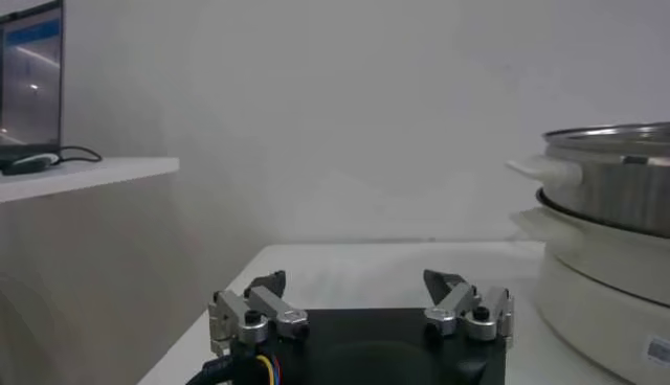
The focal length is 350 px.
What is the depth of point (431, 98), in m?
0.631
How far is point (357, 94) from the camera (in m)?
0.649
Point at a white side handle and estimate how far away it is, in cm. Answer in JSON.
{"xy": [555, 172], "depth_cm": 32.2}
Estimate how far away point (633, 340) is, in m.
0.286
